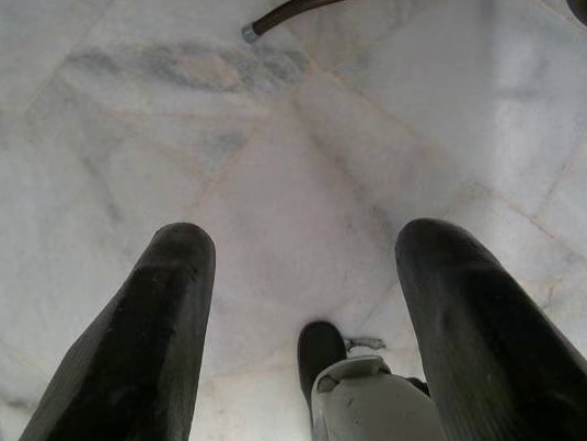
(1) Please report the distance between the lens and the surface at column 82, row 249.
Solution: 25.7 inches.
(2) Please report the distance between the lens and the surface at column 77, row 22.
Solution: 27.2 inches.
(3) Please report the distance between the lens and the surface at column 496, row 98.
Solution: 26.8 inches.
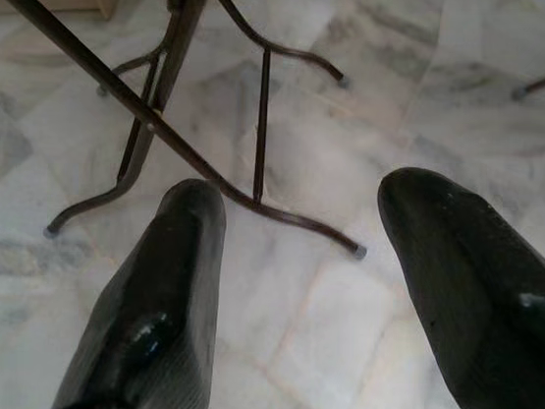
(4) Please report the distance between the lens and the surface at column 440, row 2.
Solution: 44.4 inches.
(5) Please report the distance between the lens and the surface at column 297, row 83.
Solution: 38.9 inches.
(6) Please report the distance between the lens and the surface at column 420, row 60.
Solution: 39.6 inches.
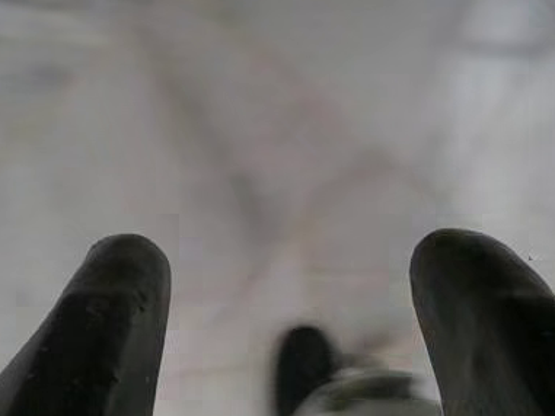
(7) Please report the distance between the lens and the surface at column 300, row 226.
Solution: 25.2 inches.
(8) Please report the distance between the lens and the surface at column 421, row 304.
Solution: 4.2 inches.
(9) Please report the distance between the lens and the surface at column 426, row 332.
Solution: 4.2 inches.
